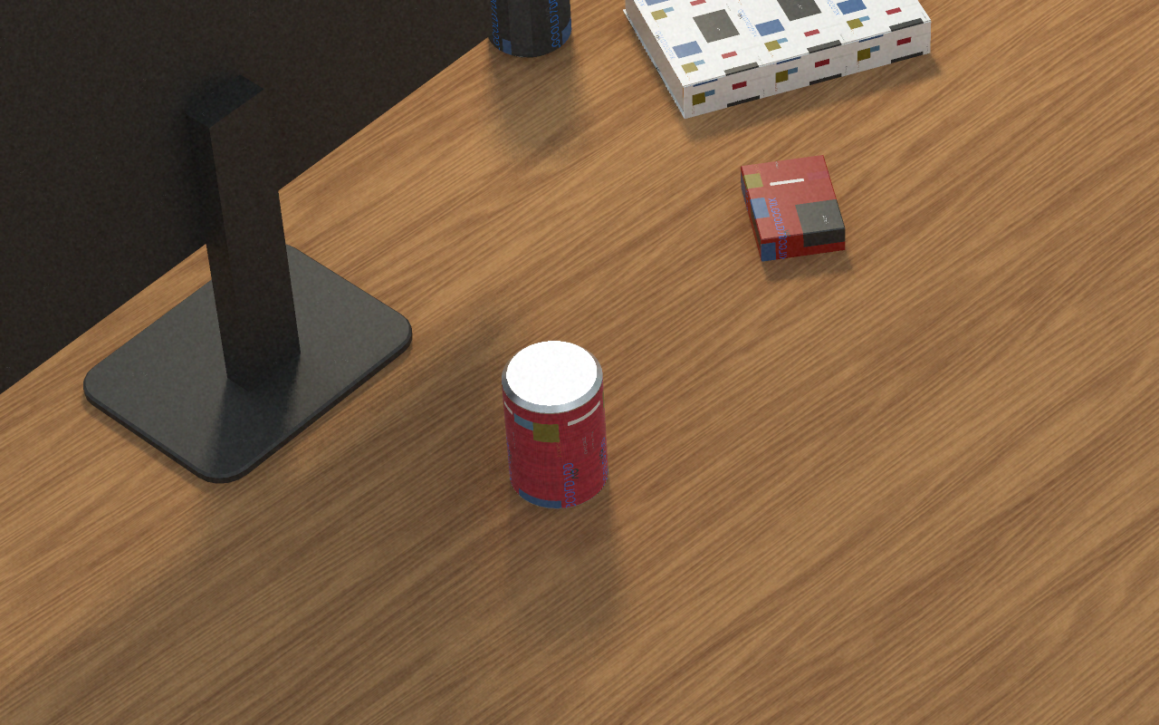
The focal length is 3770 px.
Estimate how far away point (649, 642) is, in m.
2.71
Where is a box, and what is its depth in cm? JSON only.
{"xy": [792, 207], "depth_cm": 298.6}
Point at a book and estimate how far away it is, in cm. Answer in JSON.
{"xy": [770, 44], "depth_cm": 311.1}
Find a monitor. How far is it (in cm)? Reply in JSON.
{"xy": [186, 169], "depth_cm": 274.4}
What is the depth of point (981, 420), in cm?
284.6
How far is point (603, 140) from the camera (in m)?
3.09
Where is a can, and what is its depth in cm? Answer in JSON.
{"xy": [555, 424], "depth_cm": 273.3}
